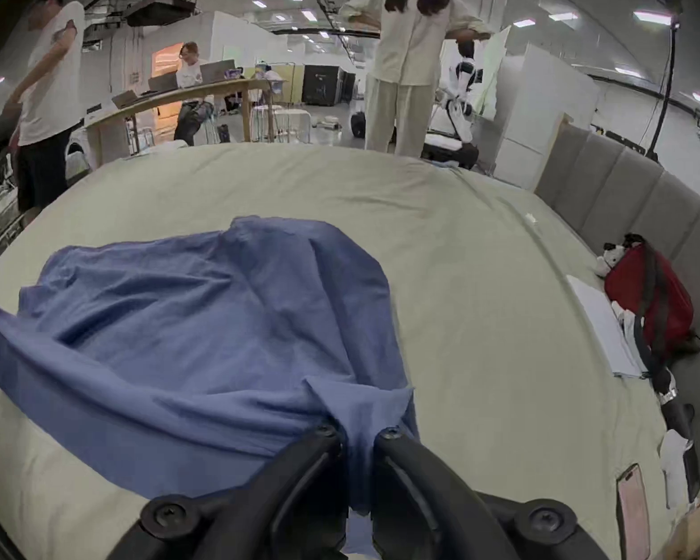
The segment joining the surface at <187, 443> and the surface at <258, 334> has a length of 114 millimeters.
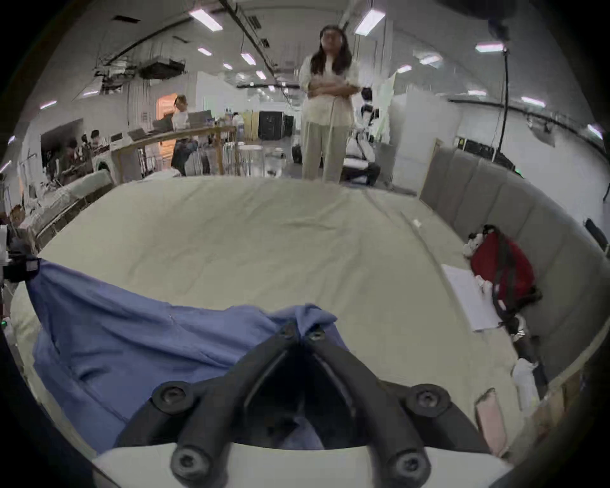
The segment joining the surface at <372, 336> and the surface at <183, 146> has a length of 2889 millimeters.
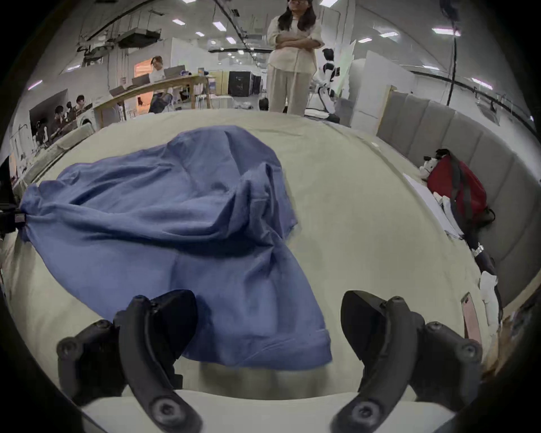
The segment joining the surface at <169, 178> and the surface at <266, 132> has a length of 320 millimeters.
